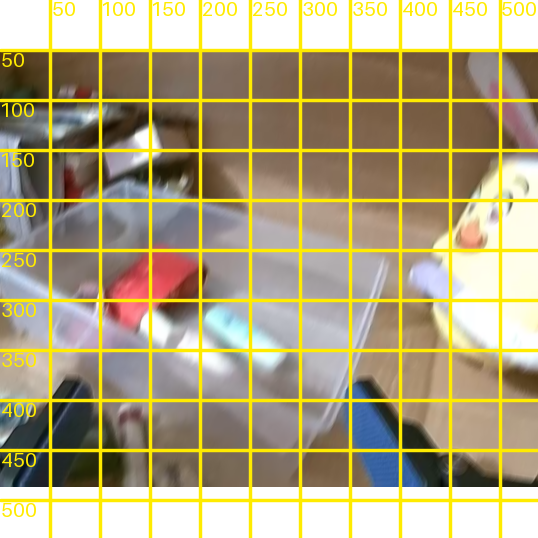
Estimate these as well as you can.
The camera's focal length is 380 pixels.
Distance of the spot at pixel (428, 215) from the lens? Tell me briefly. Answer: The depth is 387 millimeters.
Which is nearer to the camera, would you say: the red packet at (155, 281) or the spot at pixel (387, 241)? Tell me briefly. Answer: The red packet at (155, 281), I think.
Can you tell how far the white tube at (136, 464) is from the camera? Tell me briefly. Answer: Its depth is about 191 millimeters.
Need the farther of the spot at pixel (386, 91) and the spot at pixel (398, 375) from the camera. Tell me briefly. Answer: The spot at pixel (386, 91) lies farther out.
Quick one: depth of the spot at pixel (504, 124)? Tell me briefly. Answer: Roughly 293 millimeters.
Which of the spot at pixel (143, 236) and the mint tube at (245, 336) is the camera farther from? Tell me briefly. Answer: Farther: the spot at pixel (143, 236)
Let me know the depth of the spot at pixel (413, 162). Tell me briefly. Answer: The depth is 364 millimeters.
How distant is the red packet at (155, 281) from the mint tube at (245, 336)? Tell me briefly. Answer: That's roughly 93 millimeters.
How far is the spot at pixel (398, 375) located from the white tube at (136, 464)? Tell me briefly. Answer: Approximately 207 millimeters.
